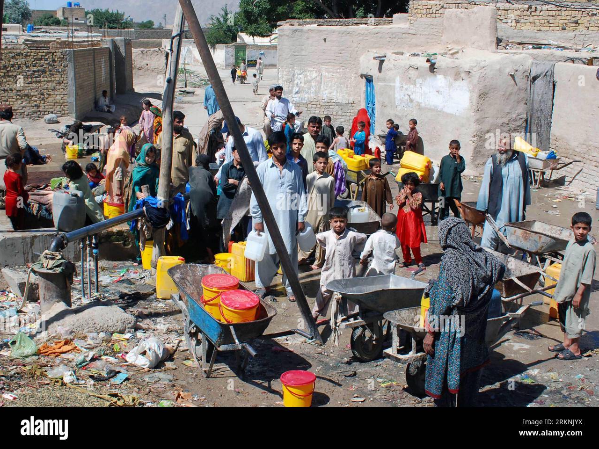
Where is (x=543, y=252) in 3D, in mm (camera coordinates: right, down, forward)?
(2828, 323, 7152)

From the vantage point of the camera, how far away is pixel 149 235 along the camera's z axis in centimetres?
779

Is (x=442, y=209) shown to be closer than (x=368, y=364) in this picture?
No

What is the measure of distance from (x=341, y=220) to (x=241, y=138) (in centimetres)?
154

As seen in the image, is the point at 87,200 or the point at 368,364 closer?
the point at 368,364

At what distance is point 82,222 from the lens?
7.36m

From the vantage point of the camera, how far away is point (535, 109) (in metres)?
13.6

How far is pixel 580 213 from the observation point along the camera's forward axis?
566 cm

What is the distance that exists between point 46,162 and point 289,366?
35.7 feet

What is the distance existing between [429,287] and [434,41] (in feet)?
48.1

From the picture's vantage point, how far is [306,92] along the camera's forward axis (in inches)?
800

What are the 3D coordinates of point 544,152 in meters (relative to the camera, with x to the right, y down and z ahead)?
(5.20, -1.53, 13.11)

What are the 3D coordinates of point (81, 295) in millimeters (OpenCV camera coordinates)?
(-2454, 797, 6953)

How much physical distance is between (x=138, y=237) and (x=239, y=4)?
48098 mm

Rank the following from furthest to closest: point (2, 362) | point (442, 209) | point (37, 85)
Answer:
point (37, 85) → point (442, 209) → point (2, 362)

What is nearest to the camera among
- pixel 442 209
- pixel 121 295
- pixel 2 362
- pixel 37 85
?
pixel 2 362

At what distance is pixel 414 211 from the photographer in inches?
323

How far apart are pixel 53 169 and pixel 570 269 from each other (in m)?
11.8

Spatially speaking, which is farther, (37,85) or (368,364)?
(37,85)

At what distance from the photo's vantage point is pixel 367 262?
21.5ft

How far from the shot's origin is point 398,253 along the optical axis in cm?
903

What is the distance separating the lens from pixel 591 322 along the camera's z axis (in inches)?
265

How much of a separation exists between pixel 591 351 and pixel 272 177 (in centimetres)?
372
